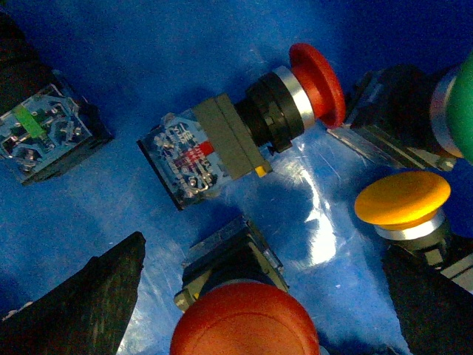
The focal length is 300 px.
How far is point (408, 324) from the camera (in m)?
0.09
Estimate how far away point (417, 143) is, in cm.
9.6
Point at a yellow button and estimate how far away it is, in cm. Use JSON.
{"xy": [403, 198], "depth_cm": 12.0}
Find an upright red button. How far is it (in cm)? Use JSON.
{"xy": [247, 326], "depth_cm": 6.8}
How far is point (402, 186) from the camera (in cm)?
12.8
